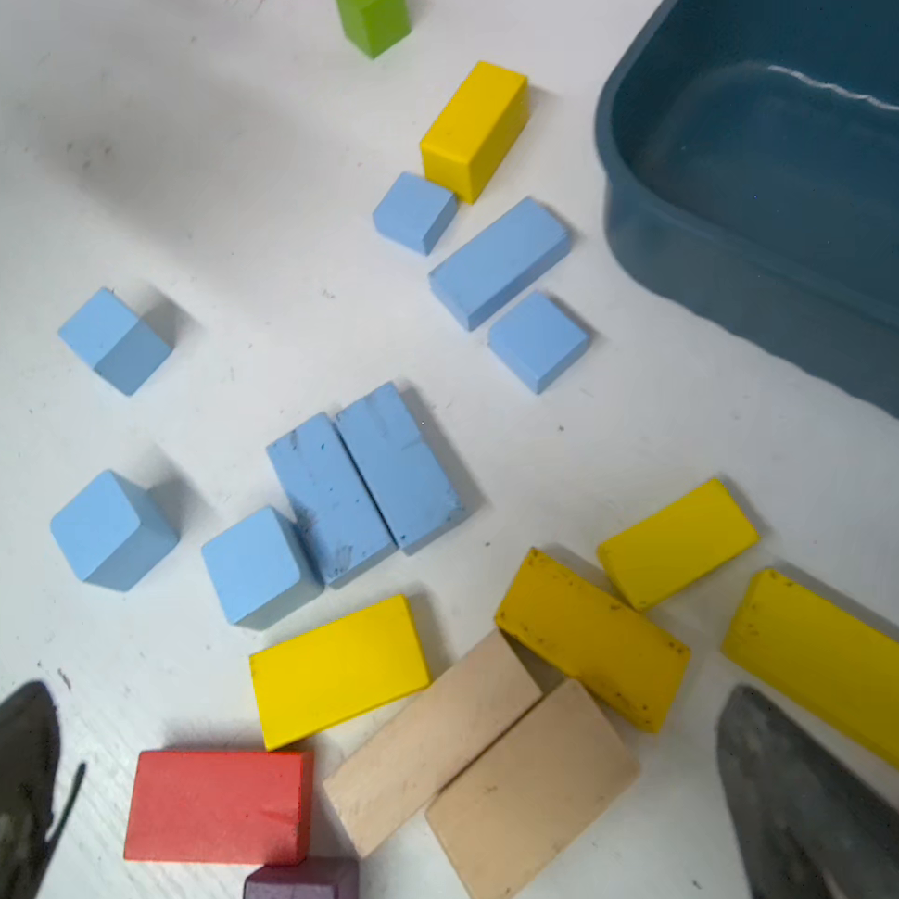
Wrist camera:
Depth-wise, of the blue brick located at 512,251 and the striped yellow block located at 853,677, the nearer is the striped yellow block.
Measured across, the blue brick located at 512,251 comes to 31 mm.
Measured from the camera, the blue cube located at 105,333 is 282 mm away.
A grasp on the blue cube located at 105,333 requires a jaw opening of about 29 mm.
